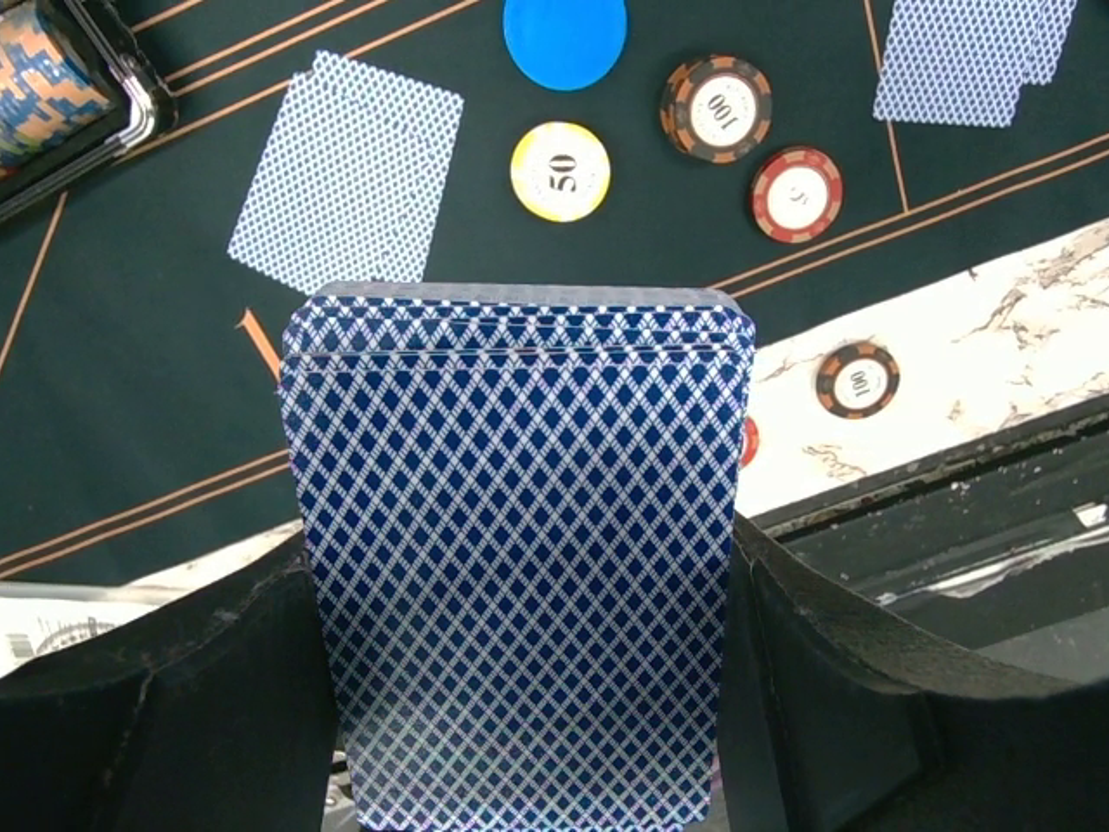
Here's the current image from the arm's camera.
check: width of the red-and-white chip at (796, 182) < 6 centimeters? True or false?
true
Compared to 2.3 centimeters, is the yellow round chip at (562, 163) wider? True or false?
true
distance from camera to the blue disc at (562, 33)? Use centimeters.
around 30.3 centimeters
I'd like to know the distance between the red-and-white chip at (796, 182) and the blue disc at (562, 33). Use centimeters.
around 11.8 centimeters
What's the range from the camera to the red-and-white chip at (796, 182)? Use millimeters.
around 329 millimeters
